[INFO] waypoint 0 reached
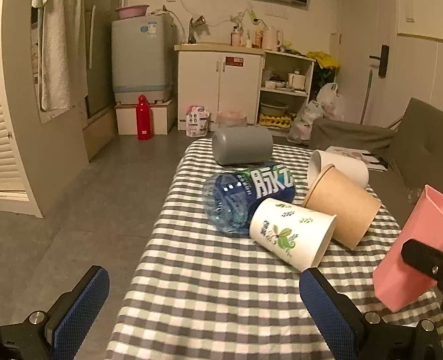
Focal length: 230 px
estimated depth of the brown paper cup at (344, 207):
247 millimetres
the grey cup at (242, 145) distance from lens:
413 millimetres
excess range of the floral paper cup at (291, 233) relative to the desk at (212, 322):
40 millimetres
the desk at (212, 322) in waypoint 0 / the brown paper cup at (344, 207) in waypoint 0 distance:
193 millimetres
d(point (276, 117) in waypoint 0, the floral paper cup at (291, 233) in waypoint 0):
2078 millimetres
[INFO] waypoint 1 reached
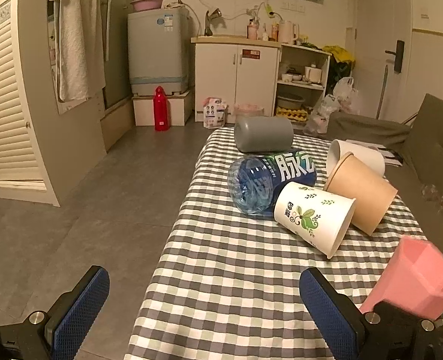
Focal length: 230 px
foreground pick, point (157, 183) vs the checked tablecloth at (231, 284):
the checked tablecloth at (231, 284)
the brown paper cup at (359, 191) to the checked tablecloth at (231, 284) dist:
190 millimetres
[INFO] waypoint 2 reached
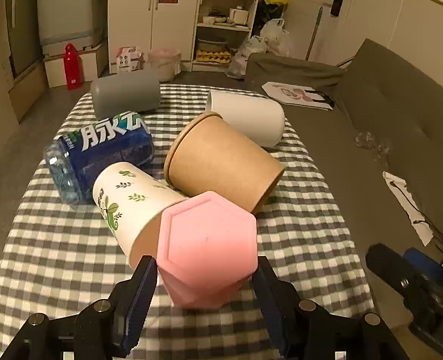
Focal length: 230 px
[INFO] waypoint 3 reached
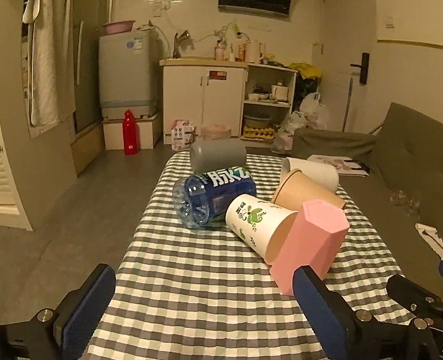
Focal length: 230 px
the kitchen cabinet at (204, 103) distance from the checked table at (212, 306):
1971 millimetres
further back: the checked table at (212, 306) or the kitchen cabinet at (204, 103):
the kitchen cabinet
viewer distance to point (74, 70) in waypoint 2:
1387 millimetres
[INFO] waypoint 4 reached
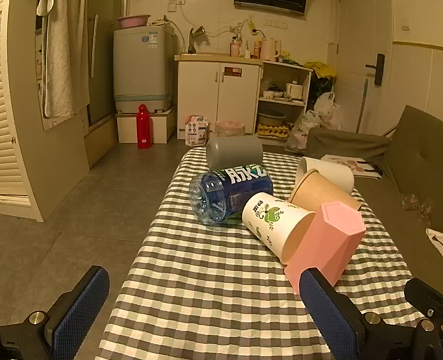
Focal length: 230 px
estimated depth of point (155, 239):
281 millimetres
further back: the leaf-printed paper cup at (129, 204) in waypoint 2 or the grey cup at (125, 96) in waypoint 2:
the grey cup
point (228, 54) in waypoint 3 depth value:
1921 millimetres
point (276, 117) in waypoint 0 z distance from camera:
2134 millimetres
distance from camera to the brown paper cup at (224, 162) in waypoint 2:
191 millimetres
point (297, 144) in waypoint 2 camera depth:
359 millimetres
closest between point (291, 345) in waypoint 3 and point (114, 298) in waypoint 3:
point (291, 345) in waypoint 3
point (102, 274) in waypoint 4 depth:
88 millimetres
